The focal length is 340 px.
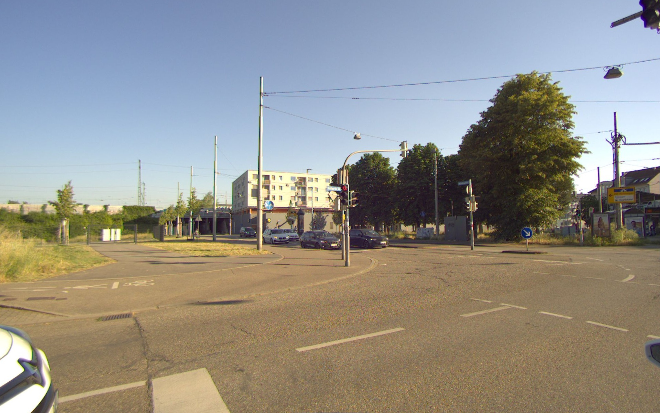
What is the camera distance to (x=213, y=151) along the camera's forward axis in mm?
34415

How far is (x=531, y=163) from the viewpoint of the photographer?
28.9 m

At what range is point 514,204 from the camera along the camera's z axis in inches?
1246

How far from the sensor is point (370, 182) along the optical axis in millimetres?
54868

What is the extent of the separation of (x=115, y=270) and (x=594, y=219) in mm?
33550

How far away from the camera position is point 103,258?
1554 centimetres

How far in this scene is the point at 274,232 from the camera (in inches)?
1365

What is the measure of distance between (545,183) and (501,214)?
4787mm

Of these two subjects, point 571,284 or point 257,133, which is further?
point 257,133

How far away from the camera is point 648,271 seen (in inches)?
375

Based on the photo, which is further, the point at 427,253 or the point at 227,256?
the point at 427,253

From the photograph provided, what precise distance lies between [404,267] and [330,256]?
4979 mm

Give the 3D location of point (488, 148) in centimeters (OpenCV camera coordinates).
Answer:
(1416, -529, 3078)

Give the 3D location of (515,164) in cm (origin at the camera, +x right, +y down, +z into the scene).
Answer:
(1683, -394, 3113)

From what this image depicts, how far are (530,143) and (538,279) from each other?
2524 cm

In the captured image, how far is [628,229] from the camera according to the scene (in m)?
27.9

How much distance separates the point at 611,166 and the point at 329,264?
2813cm

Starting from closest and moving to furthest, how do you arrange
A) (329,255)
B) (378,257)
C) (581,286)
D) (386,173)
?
(581,286) → (378,257) → (329,255) → (386,173)

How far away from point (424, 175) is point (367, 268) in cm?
3845

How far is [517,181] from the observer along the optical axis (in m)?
33.6

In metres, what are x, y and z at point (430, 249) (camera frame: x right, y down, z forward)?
(5.72, 2.24, 19.66)

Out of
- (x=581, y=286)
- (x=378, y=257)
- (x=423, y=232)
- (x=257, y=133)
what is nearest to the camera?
(x=581, y=286)

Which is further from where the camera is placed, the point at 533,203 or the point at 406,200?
the point at 406,200
